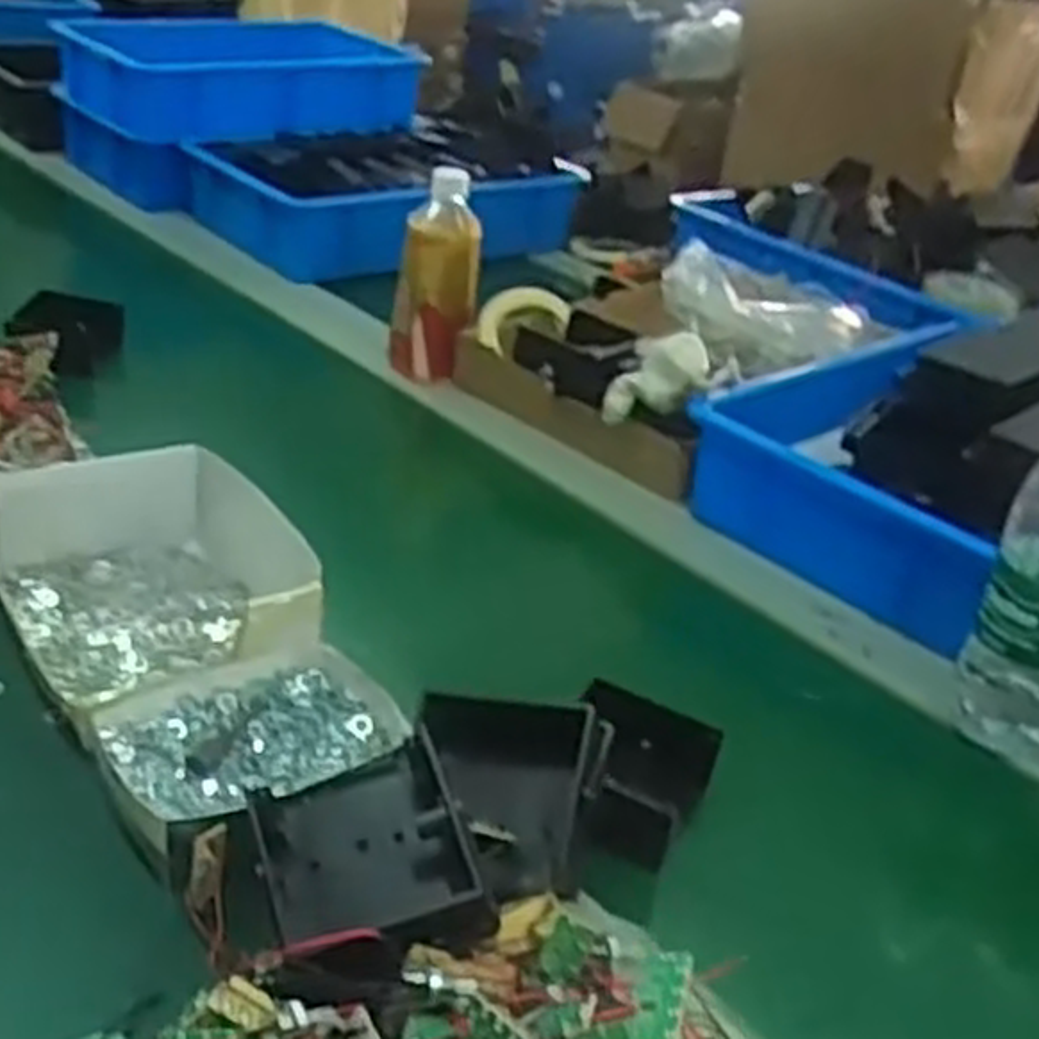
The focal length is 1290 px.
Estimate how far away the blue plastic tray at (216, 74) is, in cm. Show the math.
Edge pixels: (61, 81), (419, 81)
True size: about 46.3 cm
Size in the image = 419 - 61 = 358 px
Depth = focal length * true size / size in the image = 1290 * 46.3 / 358 = 166.8 cm
